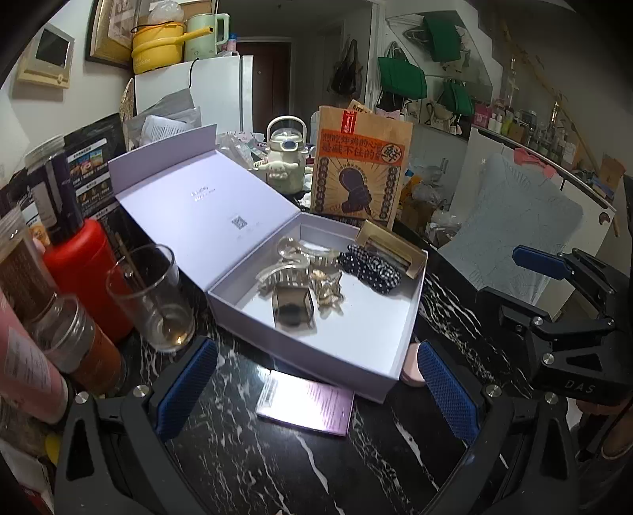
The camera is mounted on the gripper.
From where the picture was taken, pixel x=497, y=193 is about 66.8 cm away.
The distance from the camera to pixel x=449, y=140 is 177.0 cm.
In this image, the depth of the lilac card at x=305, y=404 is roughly 20.8 cm.
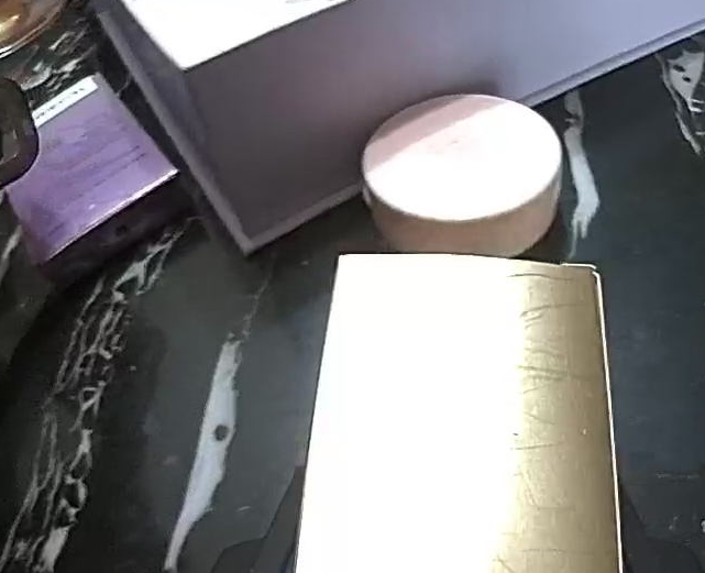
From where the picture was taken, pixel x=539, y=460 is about 9.0 cm away.
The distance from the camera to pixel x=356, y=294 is 10.9 cm.
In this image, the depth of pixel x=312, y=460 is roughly 9.5 cm.
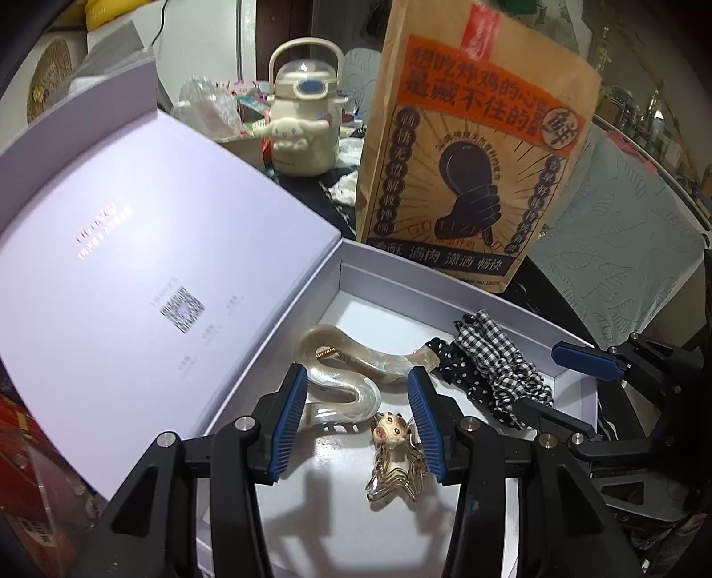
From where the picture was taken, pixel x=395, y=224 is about 19.5 cm away.
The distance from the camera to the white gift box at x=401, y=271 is 19.2 cm.
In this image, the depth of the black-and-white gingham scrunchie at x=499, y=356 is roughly 15.6 cm.
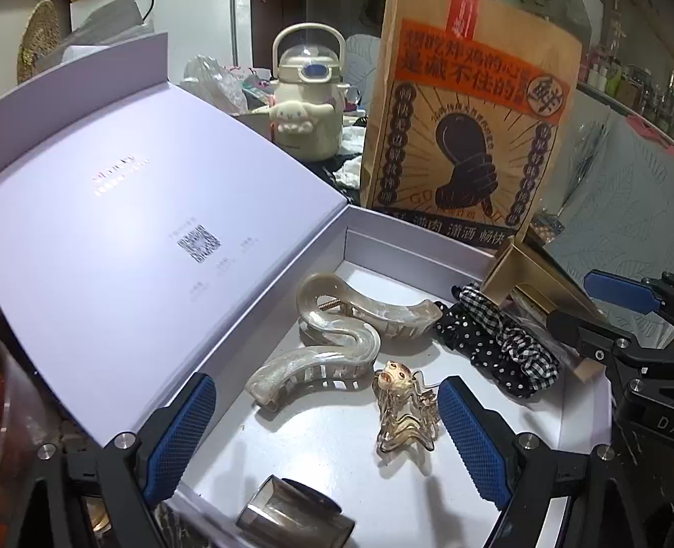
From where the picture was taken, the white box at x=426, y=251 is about 22.3 cm away.
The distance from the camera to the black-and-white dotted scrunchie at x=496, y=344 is 18.3 cm.
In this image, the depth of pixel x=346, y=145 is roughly 45.4 cm.
